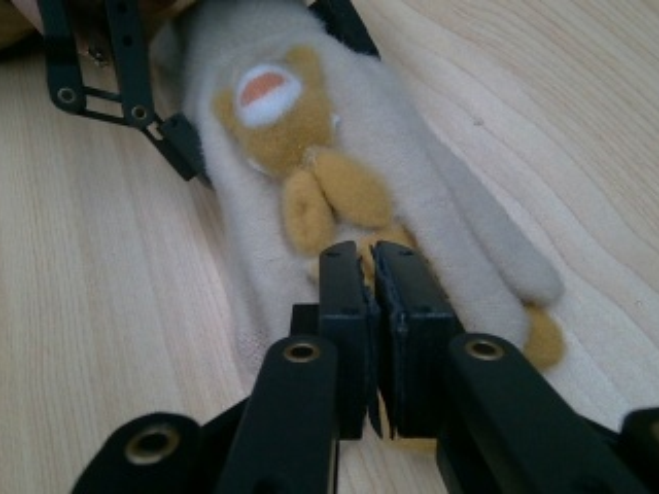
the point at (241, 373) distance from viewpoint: 159 mm.
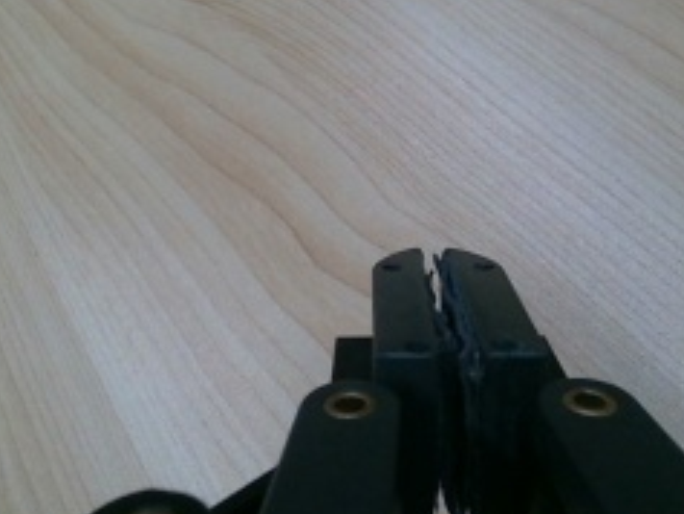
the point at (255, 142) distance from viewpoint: 202 mm.
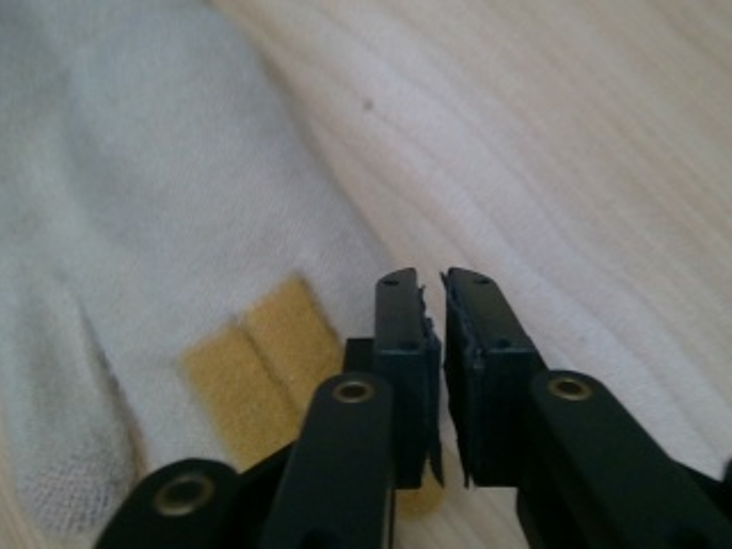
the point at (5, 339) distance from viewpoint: 135 mm.
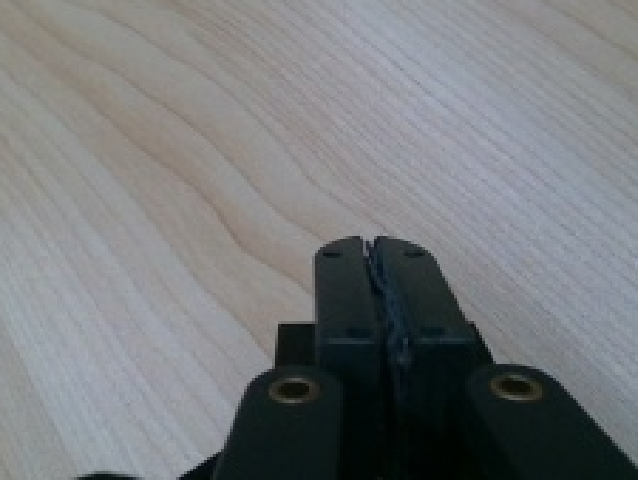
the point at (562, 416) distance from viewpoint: 65 mm.
